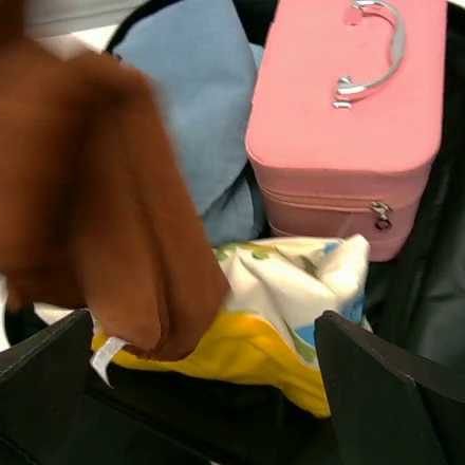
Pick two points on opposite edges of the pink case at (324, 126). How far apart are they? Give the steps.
True span ≈ 12.1 cm
Opposite edges: (249, 123), (441, 132)
Span in pixels = √((441 - 249)² + (132 - 123)²) = 192 px
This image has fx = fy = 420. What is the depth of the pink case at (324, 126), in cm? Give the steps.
Depth = focal length × true span / span in pixels = 420 × 12.1 / 192 = 26.5 cm
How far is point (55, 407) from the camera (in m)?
0.108
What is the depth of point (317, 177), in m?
0.270
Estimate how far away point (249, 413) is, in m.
0.365
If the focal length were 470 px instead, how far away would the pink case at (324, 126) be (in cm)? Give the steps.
Depth = focal length × true span / span in pixels = 470 × 12.1 / 192 = 29.6 cm
